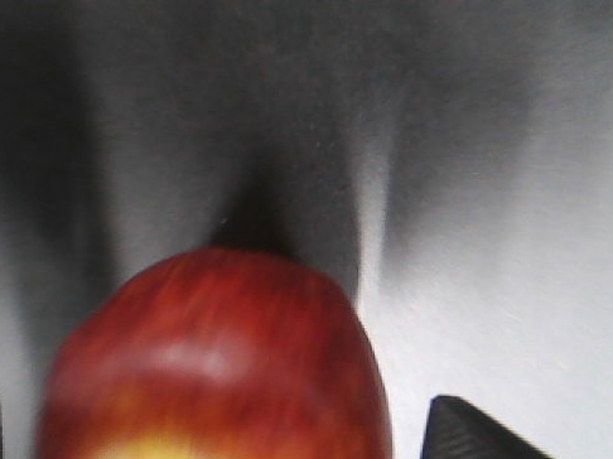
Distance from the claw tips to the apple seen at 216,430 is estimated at 0.022 metres.
